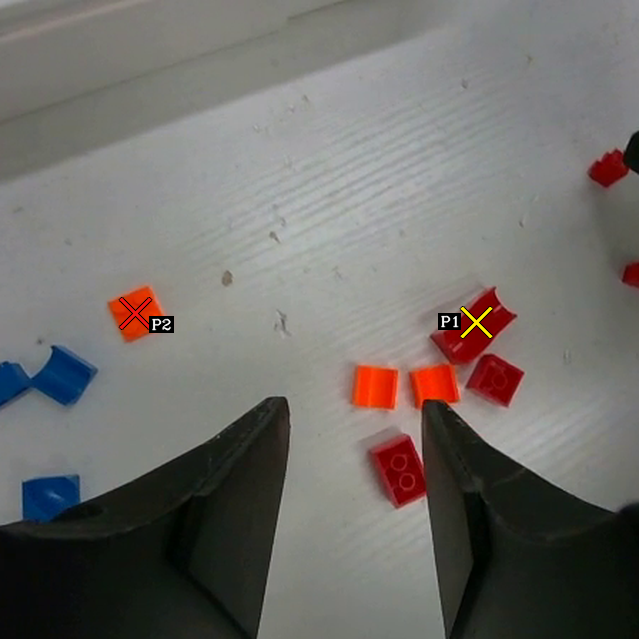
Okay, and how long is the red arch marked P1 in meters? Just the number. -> 0.03
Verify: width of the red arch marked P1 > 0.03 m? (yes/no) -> No.
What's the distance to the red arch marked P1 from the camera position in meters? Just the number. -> 0.22
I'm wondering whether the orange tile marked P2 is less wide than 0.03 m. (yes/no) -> Yes.
